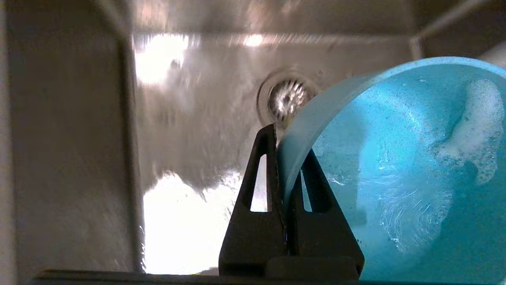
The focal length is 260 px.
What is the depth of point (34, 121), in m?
0.160
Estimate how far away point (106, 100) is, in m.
0.277
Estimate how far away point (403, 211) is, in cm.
17.5
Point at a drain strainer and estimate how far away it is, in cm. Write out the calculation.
Position in the image: (287, 91)
Edges: (260, 118), (302, 74)
Size in the image = √((302 − 260)² + (118 − 74)²) = 61 px
True size ≈ 9.5 cm
Depth = focal length × true size ÷ size in the image = 260 × 9.5 ÷ 61 = 40.5 cm
